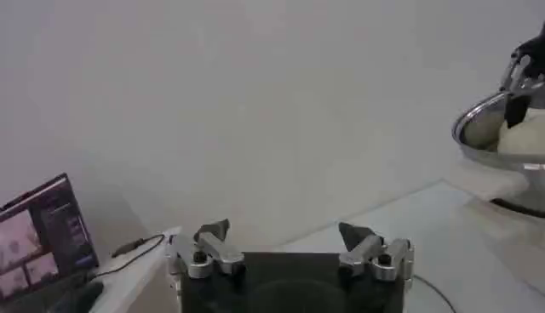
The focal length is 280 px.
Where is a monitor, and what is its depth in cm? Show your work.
Pixel: (46, 245)
Opposite edges: (17, 198), (51, 283)
Span in the image = sqrt((51 - 17)^2 + (283 - 198)^2) = 92 px
Actual span: about 24.5 cm
Distance from the camera = focal length * actual span / span in the image = 280 * 24.5 / 92 = 74.6 cm
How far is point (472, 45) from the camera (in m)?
0.601
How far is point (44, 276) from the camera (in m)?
0.736
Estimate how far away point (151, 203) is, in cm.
81.3
